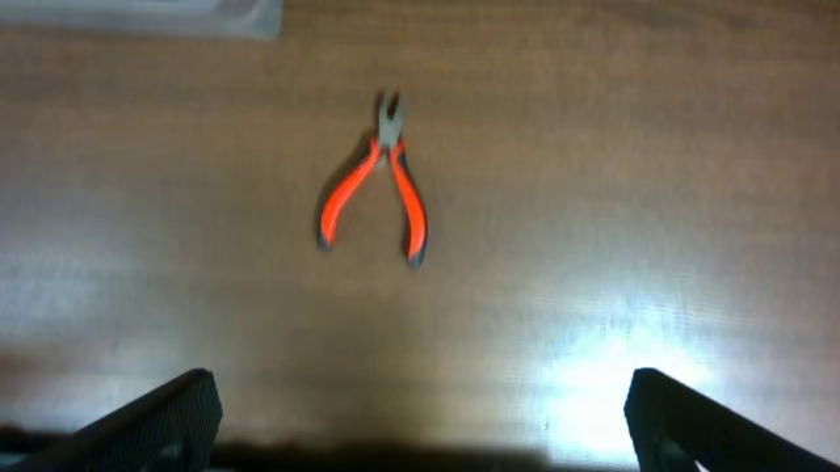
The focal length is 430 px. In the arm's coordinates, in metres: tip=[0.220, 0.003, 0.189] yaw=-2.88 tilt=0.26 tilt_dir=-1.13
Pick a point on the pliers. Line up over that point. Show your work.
Pliers: pixel (386, 146)
Where the gripper would land: (431, 234)
Error right in the picture: about -0.030 m
Error up in the picture: about 0.060 m
Picture right, in the arm's axes = (cos(yaw), sin(yaw)) = (cos(-2.88), sin(-2.88)) = (-0.966, -0.259)
Picture up, in the arm's axes = (-sin(yaw), cos(yaw)) = (0.259, -0.966)
Move = error right * picture right + error up * picture up = -0.030 * (-0.966, -0.259) + 0.060 * (0.259, -0.966) = (0.045, -0.050) m
New position = tip + move = (0.220, 0.003) + (0.045, -0.050) = (0.265, -0.047) m
Length of the move = sqrt(0.045^2 + (-0.050)^2) = 0.067 m
Lined up already (within 0.02 m)? 0.067 >= 0.02, so no
